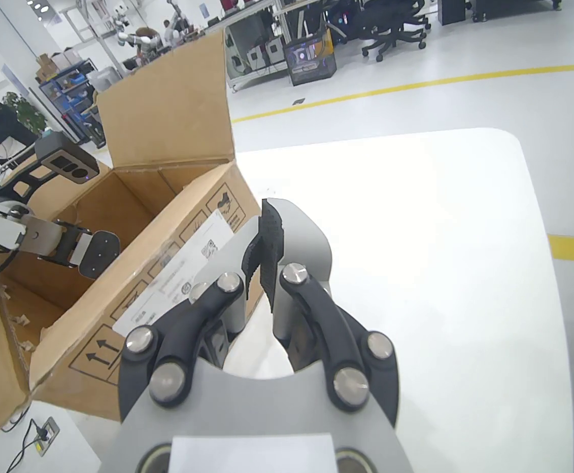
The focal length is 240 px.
### Tell me how far into the scene the box @ (x=173, y=111) sits, measured from the camera.
Depth: 11.2 inches.

### Point (x=174, y=116) is how far from the camera?
Close to 11.3 inches.

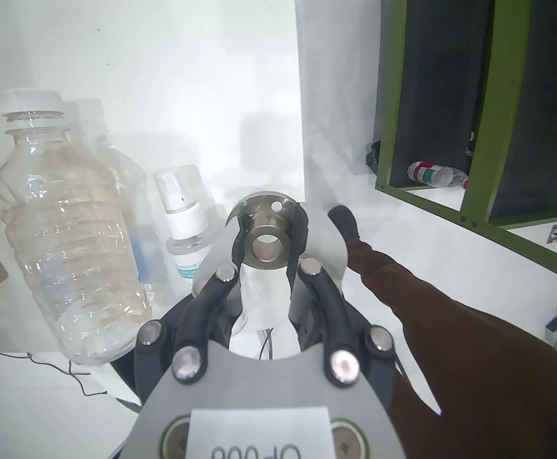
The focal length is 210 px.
### Tell me how far into the scene point (x=387, y=245) sits, measured from the camera.
Depth: 36.2 inches.

### The flanged steel bushing @ (x=266, y=249) is how far from the camera?
Close to 5.0 inches.

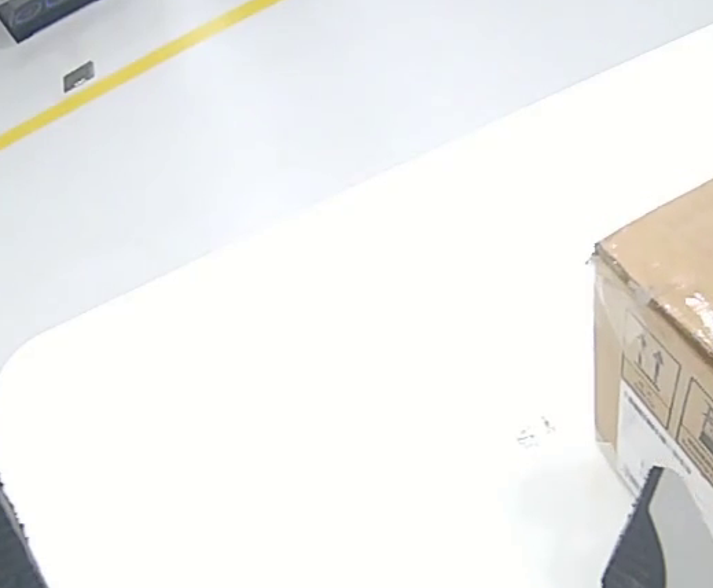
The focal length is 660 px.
### Tell me how far into the scene point (x=153, y=544) sits, measured from the camera.
Depth: 16.7 inches.

### Point (x=522, y=411) is how far from the camera?
Close to 16.2 inches.

